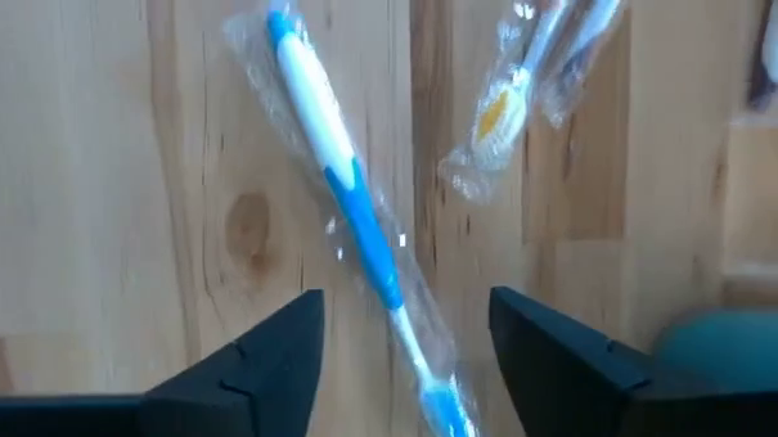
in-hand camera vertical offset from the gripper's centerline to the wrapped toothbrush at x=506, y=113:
0.042 m up
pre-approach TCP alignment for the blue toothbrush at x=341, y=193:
0.024 m to the left, 0.013 m up
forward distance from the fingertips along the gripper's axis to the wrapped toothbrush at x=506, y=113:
0.070 m
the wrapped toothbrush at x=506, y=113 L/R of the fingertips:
Right
